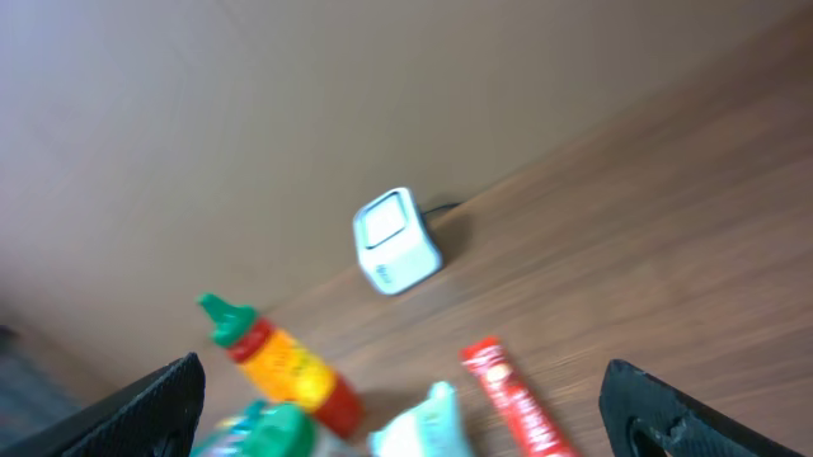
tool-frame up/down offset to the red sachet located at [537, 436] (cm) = down: 15.3
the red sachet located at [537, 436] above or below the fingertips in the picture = below
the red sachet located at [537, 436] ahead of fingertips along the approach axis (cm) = 10.7
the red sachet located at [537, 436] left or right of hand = right
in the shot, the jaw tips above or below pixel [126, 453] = above
